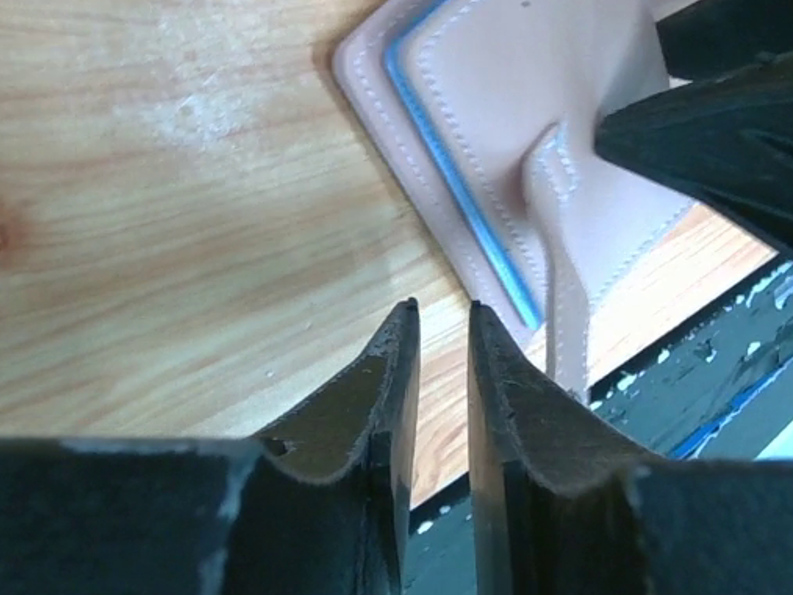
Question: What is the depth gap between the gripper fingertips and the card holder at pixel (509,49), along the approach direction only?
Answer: 3.9 centimeters

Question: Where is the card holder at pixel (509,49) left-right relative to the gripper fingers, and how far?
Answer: 1.4 centimeters to the right

